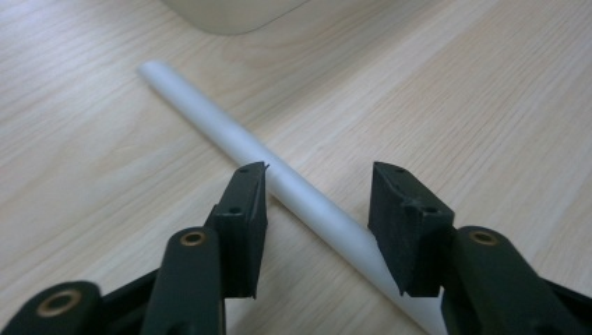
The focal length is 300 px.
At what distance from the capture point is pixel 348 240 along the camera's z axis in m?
0.102

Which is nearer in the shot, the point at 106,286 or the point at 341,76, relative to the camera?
the point at 106,286

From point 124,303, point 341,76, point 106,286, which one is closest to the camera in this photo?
point 124,303

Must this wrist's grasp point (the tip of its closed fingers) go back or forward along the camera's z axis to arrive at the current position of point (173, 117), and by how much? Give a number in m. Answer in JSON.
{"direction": "forward", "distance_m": 0.019}

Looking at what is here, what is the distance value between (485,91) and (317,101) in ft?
0.263

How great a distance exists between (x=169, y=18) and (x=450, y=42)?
0.490ft

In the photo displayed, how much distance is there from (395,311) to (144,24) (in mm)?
178

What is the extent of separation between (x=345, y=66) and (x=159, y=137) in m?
0.092

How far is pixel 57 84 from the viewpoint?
14.0 cm

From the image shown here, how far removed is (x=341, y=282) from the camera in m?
0.102

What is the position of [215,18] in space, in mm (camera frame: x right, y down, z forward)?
(-39, -73, 147)

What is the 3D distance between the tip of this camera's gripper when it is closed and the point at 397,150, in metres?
0.038

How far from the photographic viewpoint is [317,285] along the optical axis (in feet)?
0.335

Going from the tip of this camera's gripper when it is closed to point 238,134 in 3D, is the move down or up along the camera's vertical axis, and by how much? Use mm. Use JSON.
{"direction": "up", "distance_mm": 21}

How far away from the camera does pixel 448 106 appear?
0.452 feet

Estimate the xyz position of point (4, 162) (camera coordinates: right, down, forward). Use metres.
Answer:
(-0.117, -0.002, 0.121)

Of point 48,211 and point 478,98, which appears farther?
point 478,98

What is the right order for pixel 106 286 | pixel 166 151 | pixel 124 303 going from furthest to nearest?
1. pixel 166 151
2. pixel 106 286
3. pixel 124 303

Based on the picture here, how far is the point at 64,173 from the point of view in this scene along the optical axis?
12.0 cm

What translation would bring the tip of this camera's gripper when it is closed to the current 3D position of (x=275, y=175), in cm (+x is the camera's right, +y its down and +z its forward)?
(-1.7, -0.5, 0.0)

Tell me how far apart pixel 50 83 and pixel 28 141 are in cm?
3.2

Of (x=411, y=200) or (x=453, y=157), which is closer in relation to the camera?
(x=411, y=200)

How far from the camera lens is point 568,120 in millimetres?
135

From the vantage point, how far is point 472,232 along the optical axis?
6.6cm

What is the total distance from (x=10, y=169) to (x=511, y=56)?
23.4 cm

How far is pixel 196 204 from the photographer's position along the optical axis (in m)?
0.115

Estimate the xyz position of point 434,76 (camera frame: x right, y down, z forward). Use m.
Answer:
(0.067, -0.044, 0.146)
